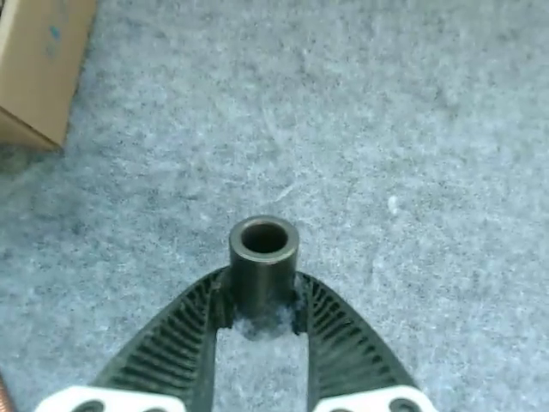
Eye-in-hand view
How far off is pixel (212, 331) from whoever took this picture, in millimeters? around 101 mm
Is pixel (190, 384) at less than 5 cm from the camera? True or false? false
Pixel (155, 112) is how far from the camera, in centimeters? around 19.7 cm
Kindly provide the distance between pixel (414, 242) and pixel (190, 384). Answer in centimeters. around 13.6 cm
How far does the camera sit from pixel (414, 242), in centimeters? around 18.7 cm
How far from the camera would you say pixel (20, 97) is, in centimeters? around 15.7 cm
